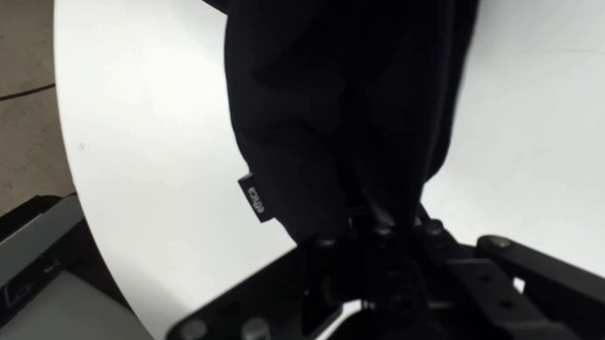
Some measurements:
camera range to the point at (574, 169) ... 13.7 inches.
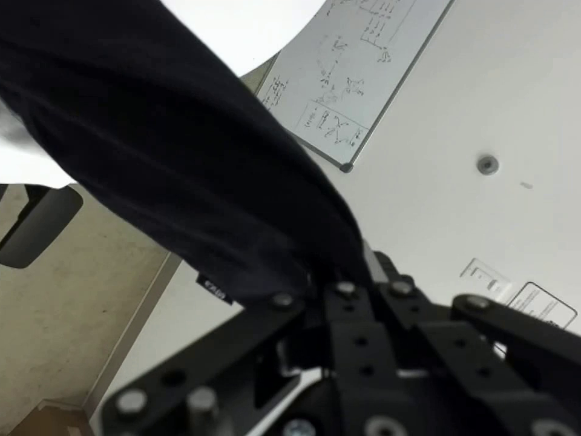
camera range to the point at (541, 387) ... 4.3 inches.
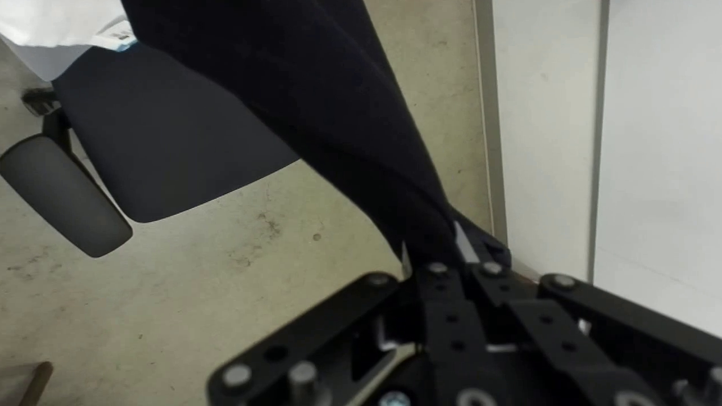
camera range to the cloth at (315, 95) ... 4.8 inches.
